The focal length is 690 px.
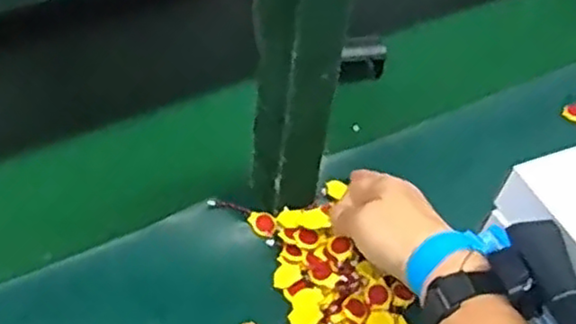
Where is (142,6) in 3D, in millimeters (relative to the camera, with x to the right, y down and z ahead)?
(-164, -173, 783)

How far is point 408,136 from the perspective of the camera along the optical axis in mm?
655

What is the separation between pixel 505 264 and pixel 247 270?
19.9 cm

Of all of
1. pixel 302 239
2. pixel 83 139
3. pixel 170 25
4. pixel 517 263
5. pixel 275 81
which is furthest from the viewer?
pixel 170 25

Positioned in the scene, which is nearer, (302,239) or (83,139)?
(302,239)

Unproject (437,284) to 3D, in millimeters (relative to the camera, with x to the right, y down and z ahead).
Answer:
(91, 76, 424)

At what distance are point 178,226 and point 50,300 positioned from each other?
0.370ft

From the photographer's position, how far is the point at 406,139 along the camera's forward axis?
0.651 m

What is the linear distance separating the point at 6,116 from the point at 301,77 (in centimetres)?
36.4

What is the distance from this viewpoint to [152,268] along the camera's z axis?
517mm

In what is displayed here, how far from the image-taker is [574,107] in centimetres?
70.8

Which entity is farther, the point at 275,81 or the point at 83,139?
the point at 83,139

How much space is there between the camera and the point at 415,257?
0.446m

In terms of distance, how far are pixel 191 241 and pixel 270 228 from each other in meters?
0.065

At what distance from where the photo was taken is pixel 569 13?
0.834 metres

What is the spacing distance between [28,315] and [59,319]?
0.96 inches

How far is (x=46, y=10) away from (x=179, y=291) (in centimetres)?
38.5

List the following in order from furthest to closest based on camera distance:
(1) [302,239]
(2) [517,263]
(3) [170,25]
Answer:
(3) [170,25]
(1) [302,239]
(2) [517,263]

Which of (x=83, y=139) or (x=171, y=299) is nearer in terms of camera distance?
(x=171, y=299)

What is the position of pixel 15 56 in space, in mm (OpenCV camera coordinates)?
(-280, -108, 703)

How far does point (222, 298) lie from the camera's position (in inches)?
20.22

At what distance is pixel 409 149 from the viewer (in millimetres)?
641

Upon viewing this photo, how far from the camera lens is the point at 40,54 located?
0.716m
